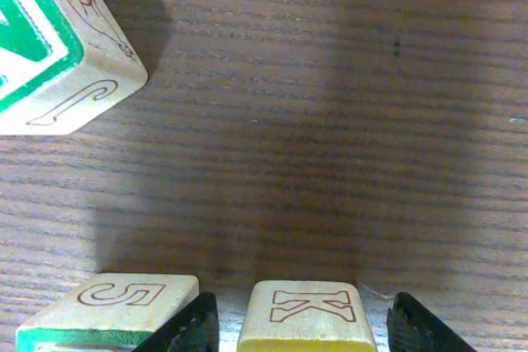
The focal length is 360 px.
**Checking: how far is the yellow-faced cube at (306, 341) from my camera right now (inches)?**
2.9

